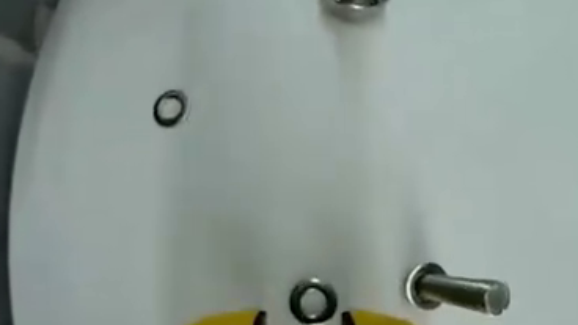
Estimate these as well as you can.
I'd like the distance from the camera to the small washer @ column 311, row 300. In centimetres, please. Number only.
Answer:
12.7
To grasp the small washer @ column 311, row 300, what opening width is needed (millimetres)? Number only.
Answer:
18
